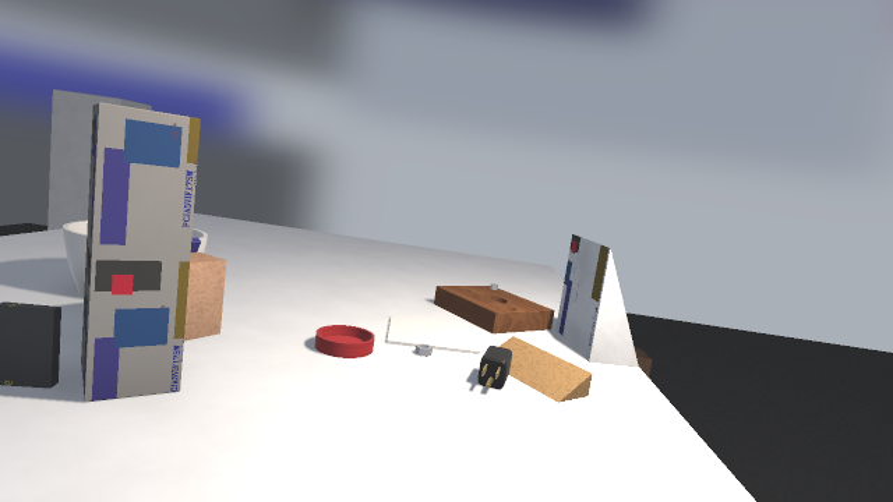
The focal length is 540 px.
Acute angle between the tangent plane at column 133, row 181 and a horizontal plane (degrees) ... 90
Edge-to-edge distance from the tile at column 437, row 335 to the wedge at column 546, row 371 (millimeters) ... 13
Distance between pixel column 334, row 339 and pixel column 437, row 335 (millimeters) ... 130
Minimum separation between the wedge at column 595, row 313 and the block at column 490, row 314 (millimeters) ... 8
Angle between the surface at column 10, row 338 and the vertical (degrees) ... 0
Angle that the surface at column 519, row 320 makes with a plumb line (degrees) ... 1
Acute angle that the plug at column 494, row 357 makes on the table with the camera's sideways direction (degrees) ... 76
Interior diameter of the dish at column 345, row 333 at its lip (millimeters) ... 56
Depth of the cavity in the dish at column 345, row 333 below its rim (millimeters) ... 11
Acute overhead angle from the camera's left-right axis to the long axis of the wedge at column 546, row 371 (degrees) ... 54
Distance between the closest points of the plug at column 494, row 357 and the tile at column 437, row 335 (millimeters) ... 52
